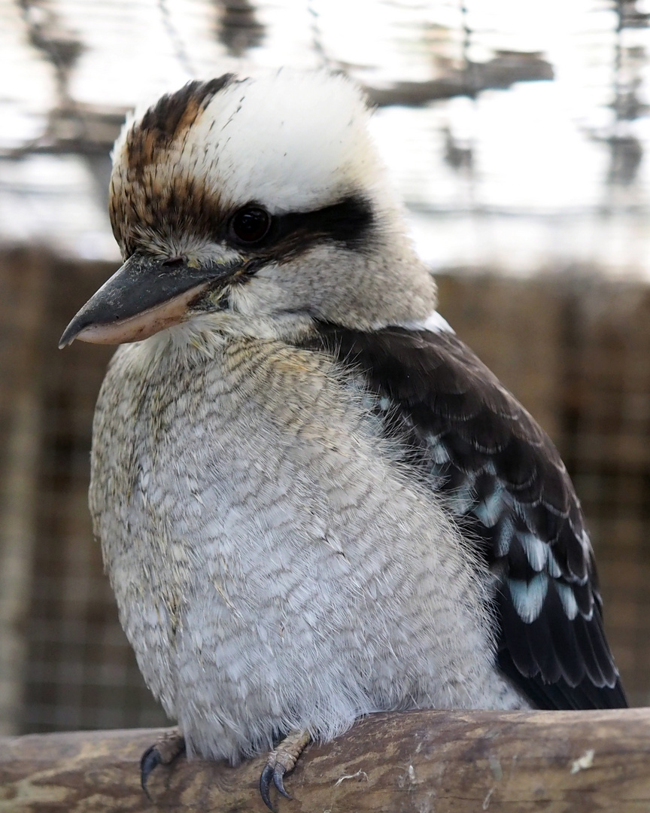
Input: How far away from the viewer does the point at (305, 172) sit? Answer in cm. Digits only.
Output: 43.7
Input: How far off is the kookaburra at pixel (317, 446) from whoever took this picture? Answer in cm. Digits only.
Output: 41.3
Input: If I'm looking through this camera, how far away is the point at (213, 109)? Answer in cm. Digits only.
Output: 43.2
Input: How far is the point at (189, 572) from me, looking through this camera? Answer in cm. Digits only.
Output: 41.5
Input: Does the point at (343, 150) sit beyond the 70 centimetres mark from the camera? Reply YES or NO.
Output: NO
